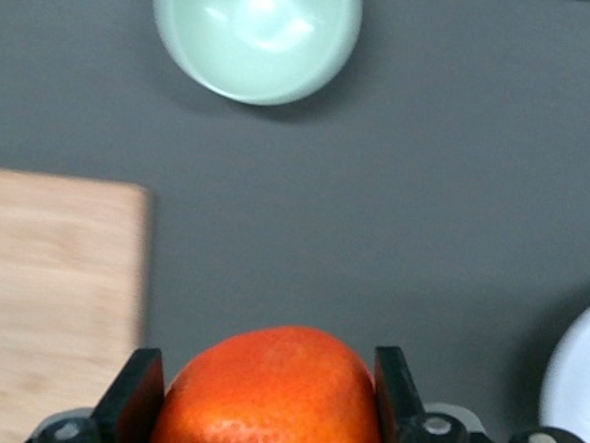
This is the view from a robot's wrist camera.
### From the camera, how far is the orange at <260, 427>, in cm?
13.1 cm

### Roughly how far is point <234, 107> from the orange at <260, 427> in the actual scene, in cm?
35.2 cm

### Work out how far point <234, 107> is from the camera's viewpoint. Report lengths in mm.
453 mm

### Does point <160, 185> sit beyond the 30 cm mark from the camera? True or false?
True

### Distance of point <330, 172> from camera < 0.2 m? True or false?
False

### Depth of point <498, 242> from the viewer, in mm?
461 mm

